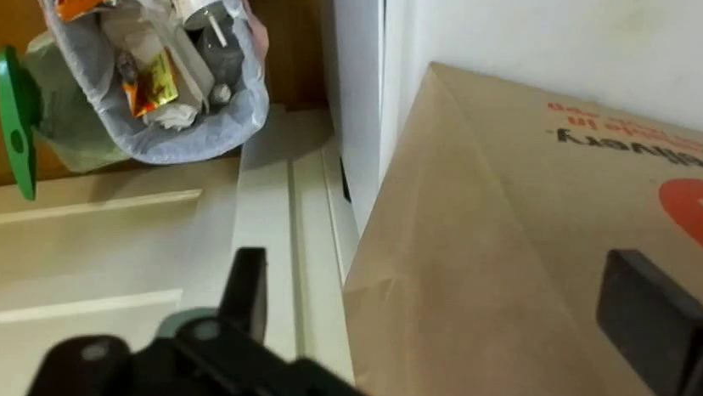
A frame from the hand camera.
[INFO] d(the bag located at column 471, row 273, the lined trash bin located at column 191, row 145) (inches): 28.8
[INFO] d(point column 466, row 208, point column 624, row 49) (inches): 8.9
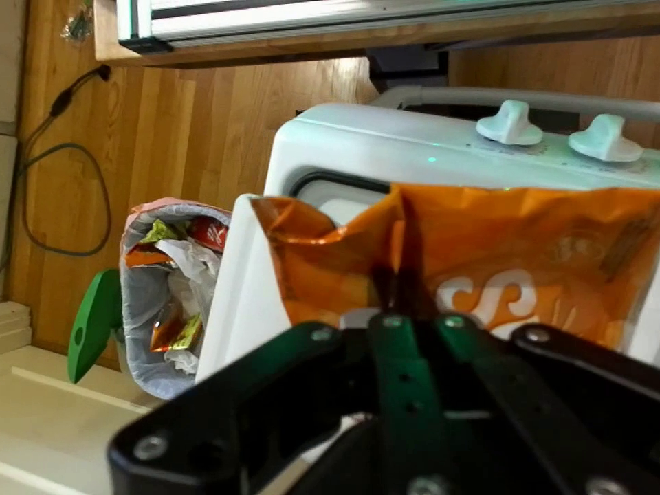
[INFO] d(point column 619, row 308, the packet located at column 482, row 240) (inches): 1.9
[INFO] d(point column 619, row 67, point column 25, row 147) (inches): 66.1
